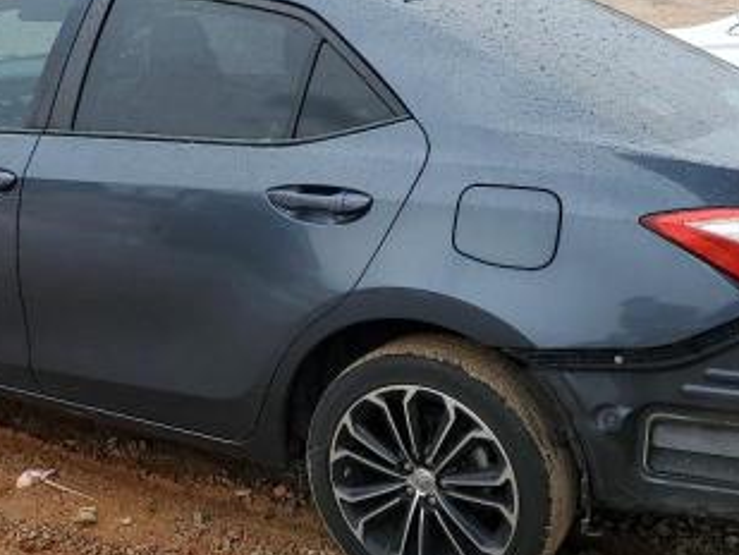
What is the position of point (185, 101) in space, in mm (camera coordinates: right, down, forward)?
(-505, -482, 3458)

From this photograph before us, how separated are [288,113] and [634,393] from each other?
3.72ft

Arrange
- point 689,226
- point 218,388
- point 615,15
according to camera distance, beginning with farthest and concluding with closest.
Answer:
1. point 615,15
2. point 218,388
3. point 689,226

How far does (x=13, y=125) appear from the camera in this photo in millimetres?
3670

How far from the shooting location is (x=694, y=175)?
2.90 meters

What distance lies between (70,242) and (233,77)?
2.12 ft

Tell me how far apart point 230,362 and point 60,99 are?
936mm

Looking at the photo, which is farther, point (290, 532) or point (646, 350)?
point (290, 532)

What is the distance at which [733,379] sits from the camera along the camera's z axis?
9.38 feet

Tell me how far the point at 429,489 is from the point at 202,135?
1.11m

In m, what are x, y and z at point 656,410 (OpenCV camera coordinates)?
(0.64, 0.30, 2.91)

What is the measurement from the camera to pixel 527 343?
2.94 m

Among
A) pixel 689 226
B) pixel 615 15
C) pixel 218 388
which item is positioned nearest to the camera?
pixel 689 226

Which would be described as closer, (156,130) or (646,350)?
(646,350)

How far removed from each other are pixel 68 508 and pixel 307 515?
28.0 inches

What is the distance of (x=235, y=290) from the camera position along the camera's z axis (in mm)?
3278

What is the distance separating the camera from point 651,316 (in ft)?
9.36

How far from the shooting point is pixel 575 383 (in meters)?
2.94

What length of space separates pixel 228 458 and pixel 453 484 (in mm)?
897

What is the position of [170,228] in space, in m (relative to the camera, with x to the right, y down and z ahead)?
(-0.53, -0.13, 3.34)

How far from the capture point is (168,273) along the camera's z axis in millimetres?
3369

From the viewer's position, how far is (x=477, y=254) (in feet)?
9.81
